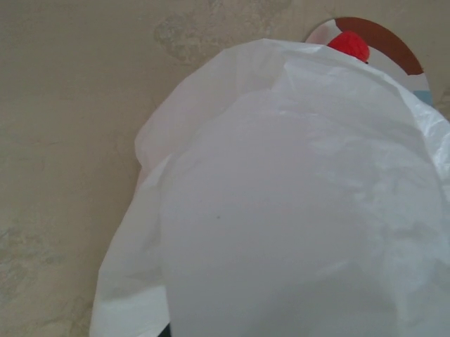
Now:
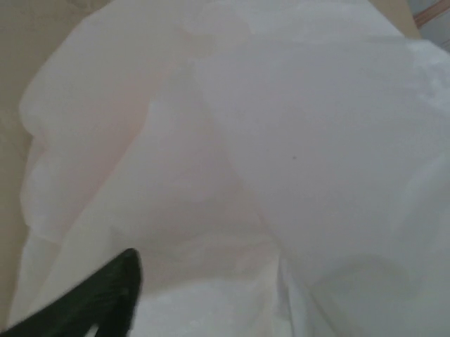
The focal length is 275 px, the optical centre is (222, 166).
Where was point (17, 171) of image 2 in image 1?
[125, 188]
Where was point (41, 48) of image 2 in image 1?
[151, 93]
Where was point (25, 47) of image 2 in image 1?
[140, 93]
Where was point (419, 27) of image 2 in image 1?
out of view
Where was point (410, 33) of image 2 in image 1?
out of view
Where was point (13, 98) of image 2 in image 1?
[128, 131]
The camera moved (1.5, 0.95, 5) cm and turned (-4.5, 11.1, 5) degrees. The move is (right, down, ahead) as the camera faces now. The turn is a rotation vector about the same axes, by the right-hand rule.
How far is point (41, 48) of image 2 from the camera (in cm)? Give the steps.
In image 1: (151, 93)
Lens distortion: small
Corrected for the turn = (151, 93) rotated by (4.5, -11.1, -5) degrees = (80, 72)
Disparity in x = 80 - 41 = 39 px
Pixels from centre = 80 - 222 = -142 px
Depth = (focal length * move right - pixels from centre * move ahead) / disparity = (275 * 1.5 - (-142) * 5) / 39 = (412.5 - (-710)) / 39 = 1122.5 / 39 = 28.8 cm
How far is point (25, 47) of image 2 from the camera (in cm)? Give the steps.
In image 1: (140, 93)
Lens distortion: small
Corrected for the turn = (140, 93) rotated by (4.5, -11.1, -5) degrees = (67, 73)
Disparity in x = 67 - 25 = 42 px
Pixels from centre = 67 - 222 = -155 px
Depth = (focal length * move right - pixels from centre * move ahead) / disparity = (275 * 1.5 - (-155) * 5) / 42 = (412.5 - (-775)) / 42 = 1187.5 / 42 = 28.3 cm
